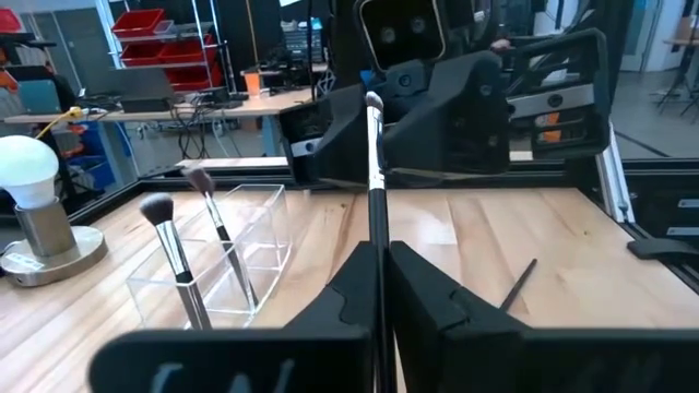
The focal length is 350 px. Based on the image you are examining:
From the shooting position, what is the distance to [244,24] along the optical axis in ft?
13.934

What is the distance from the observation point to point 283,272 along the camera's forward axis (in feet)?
1.250

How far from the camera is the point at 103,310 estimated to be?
0.343 metres

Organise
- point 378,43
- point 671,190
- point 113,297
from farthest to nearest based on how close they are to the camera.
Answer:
point 671,190, point 113,297, point 378,43

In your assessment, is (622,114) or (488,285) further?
(622,114)

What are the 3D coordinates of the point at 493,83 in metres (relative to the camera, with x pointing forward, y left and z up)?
(0.164, -0.065, 0.054)

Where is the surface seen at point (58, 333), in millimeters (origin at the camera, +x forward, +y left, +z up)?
(319, 267, -122)

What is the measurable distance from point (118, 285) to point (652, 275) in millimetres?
542

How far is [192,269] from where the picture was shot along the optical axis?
40.1 cm

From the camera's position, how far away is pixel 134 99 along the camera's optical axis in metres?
1.917

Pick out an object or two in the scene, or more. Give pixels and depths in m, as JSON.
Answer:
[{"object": "brush", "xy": [376, 187], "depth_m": 0.117}]

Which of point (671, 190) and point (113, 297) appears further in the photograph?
point (671, 190)

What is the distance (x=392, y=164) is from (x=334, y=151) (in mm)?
37

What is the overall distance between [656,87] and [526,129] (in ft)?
19.997

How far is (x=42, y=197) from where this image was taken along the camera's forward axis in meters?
0.382

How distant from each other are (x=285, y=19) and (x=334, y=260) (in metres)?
4.457

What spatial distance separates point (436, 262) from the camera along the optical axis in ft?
1.240

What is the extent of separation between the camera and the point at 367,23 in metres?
0.205
